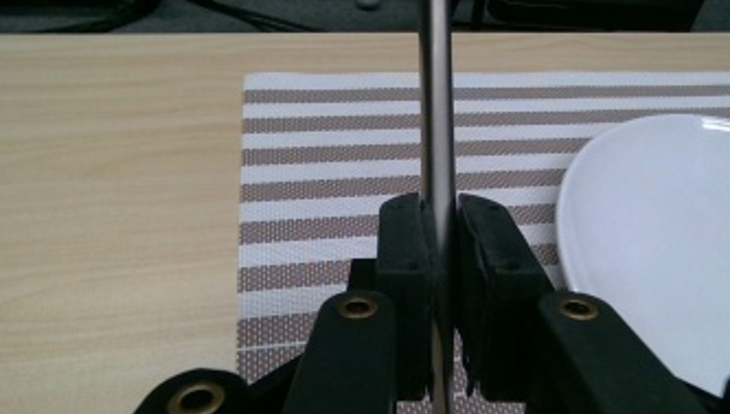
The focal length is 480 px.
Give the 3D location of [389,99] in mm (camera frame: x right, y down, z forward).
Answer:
(14, -60, 267)

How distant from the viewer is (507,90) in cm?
28.0

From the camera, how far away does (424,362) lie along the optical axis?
79mm

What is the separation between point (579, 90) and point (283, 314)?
0.222 meters

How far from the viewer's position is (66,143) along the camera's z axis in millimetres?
235

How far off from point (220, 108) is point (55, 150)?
0.250 ft

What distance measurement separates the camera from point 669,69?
305mm

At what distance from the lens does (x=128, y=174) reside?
0.735 ft

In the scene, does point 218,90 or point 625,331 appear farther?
point 218,90

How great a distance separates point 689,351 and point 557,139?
125 mm

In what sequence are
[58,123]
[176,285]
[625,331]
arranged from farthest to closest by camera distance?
[58,123] > [176,285] > [625,331]

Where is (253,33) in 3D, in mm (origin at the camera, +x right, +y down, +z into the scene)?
(-69, -107, 302)

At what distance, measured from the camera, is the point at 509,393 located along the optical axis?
0.263 feet

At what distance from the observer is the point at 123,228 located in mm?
205

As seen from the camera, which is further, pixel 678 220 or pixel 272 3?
pixel 272 3

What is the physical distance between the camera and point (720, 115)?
0.277 metres

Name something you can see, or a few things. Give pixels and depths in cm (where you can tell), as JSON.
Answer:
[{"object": "striped placemat", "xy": [321, 156], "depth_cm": 23.6}, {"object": "thin metal utensil", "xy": [437, 90]}, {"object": "white plate", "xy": [726, 246], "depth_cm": 20.5}]
